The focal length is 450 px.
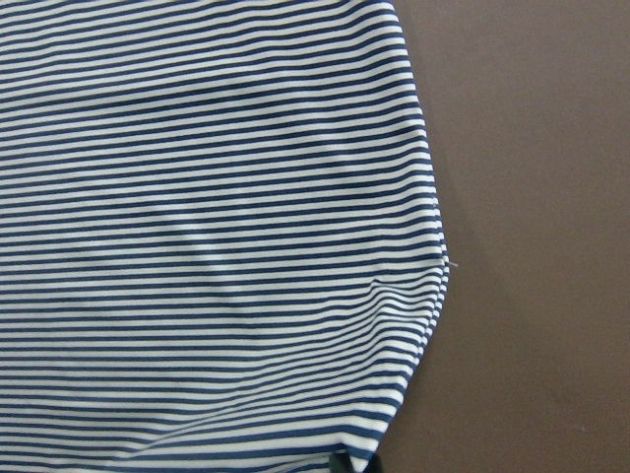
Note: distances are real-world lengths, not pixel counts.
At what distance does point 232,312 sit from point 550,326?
0.568 feet

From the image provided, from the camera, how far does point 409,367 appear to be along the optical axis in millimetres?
205

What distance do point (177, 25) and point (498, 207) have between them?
218 millimetres

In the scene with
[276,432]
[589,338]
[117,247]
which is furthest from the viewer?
[117,247]

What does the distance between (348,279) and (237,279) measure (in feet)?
0.212

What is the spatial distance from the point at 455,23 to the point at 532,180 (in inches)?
3.73

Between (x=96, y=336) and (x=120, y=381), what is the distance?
0.031 meters

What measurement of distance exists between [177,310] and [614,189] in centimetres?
24.8

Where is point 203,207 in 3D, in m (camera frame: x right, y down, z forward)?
(-0.068, -0.016, 0.272)

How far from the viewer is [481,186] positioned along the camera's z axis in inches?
9.65

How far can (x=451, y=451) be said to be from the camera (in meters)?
0.248

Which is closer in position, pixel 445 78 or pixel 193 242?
pixel 445 78

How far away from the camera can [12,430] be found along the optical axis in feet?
0.903

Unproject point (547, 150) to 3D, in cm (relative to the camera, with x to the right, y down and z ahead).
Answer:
(12.2, -4.5, 24.0)

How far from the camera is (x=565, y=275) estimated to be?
0.238 metres

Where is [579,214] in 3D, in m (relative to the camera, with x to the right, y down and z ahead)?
(0.137, -0.011, 0.237)

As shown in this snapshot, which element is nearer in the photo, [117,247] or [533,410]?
[533,410]

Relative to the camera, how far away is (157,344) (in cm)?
26.8

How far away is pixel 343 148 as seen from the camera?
258 millimetres

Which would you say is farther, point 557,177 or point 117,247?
point 117,247

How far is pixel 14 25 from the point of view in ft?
0.971

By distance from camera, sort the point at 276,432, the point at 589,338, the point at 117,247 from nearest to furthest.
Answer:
the point at 276,432 → the point at 589,338 → the point at 117,247

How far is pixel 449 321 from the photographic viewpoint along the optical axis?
0.815ft
